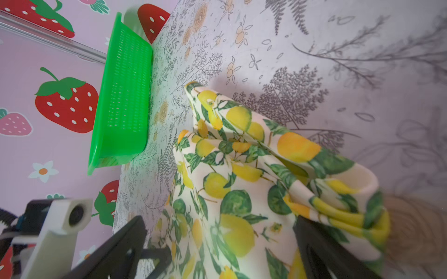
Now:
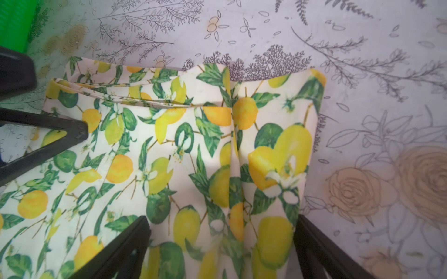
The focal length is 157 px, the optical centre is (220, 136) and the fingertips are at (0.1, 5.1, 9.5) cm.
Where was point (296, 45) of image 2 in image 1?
[299, 61]
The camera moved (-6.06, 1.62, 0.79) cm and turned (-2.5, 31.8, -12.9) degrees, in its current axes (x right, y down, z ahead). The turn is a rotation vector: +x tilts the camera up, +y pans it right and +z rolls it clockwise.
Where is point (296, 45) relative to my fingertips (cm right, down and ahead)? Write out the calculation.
Same point in image 1: (299, 61)
Lens distortion: small
Corrected for the turn = (299, 61) rotated by (2.5, -31.8, 12.9) degrees = (221, 71)
Parallax in x = 221 − 296 = -75 px
Pixels from centre = 221 − 220 = 1 px
Depth = (focal length × move right − pixels from centre × move ahead) ÷ parallax = (157 × (-6.06) − 1 × 0.79) ÷ (-75) = (-951.42 − 0.79) ÷ (-75) = -952.21 ÷ (-75) = 12.7 cm
Right of the camera ≈ 6.1 cm
Down from the camera ≈ -6.9 cm
From the fingertips = (right, down, depth) − fingertips = (6.1, -6.9, 12.7) − (0.1, 5.1, 9.5) = (6.0, -12.0, 3.2) cm
Is that point where the fingertips would close? no
